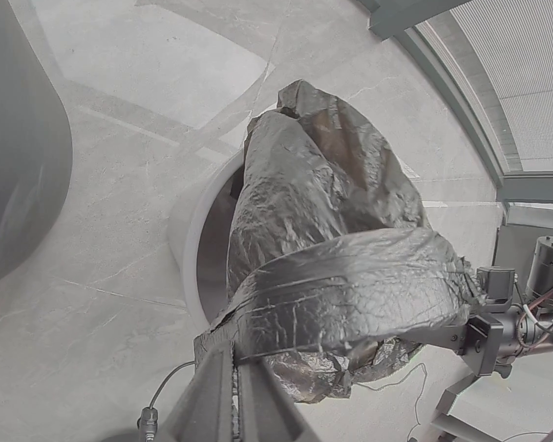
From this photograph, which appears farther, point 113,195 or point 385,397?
point 385,397

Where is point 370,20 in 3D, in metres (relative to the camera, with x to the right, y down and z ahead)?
(0.317, -0.616, 0.654)

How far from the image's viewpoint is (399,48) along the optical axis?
0.746 m

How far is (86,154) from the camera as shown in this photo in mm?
307

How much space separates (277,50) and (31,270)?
2.016 ft

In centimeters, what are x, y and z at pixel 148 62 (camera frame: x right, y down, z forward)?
(-20.5, -26.8, 34.3)

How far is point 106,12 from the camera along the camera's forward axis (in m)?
0.289

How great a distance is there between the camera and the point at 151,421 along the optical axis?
0.294 meters

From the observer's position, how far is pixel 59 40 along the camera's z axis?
0.255m

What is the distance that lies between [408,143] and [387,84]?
193mm

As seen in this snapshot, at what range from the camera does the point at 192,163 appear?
1.318 feet

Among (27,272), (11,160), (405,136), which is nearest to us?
(11,160)

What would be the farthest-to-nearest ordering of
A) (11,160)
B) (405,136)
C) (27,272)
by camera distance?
(405,136), (27,272), (11,160)

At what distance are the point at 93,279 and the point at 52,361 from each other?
0.174 m

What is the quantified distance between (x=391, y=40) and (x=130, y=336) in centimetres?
109.0

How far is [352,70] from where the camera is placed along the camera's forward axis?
0.605 m

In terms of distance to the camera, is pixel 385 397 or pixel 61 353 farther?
pixel 385 397

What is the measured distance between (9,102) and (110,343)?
0.393 m

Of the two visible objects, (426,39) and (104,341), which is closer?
(104,341)

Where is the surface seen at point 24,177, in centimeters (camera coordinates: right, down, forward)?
(-18.4, -3.2, 12.9)

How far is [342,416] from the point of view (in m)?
0.729

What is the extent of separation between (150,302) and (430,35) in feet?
3.886

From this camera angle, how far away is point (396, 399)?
3.068 feet
